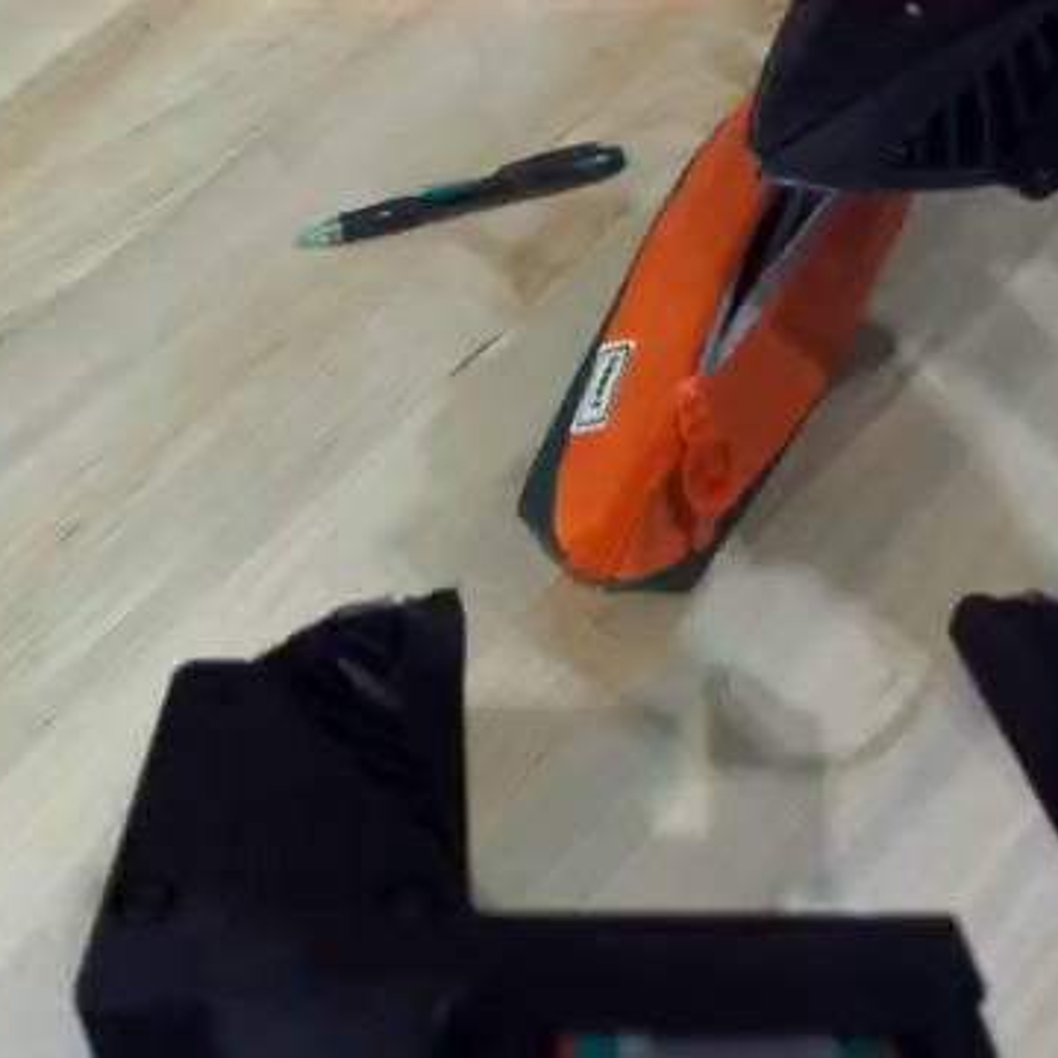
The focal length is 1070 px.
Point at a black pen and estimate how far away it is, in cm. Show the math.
Position in the image: (559, 171)
Endpoints: (298, 241), (624, 152)
Size in the image = √((624 − 298)² + (241 − 152)²) = 338 px
Physical size ≈ 14.7 cm
Depth = focal length × physical size / size in the image = 1070 × 14.7 / 338 = 46.5 cm
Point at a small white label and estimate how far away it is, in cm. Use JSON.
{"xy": [612, 354], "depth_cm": 39.6}
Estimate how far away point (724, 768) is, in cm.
40.6
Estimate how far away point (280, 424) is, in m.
0.433
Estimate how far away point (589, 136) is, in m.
0.476
